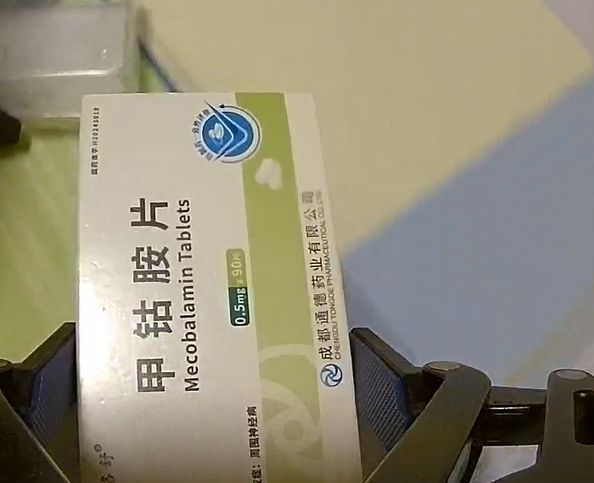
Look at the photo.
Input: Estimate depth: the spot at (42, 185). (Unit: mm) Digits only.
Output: 153
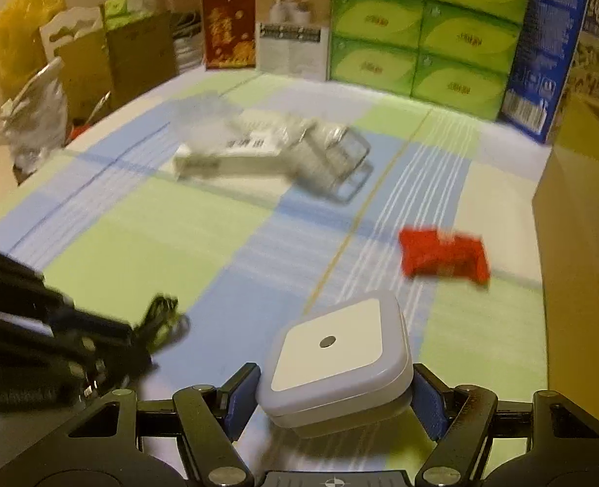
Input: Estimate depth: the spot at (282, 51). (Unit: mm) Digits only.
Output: 511
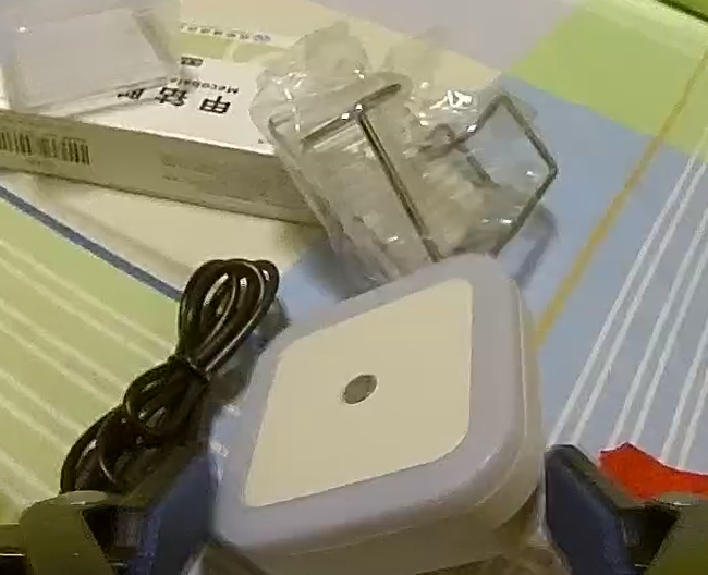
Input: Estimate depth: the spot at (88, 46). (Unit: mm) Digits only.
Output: 230
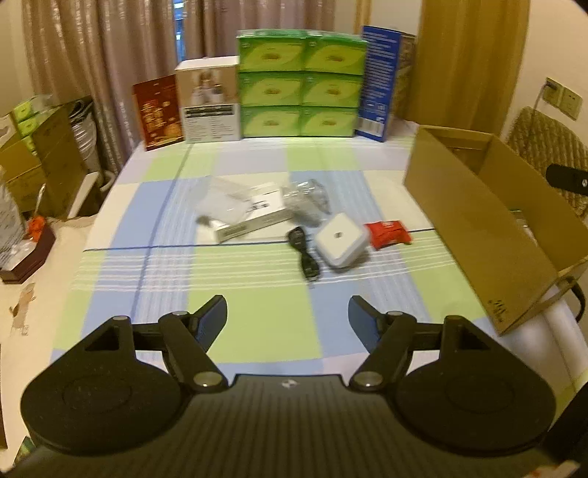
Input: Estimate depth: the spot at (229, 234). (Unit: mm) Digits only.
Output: 365
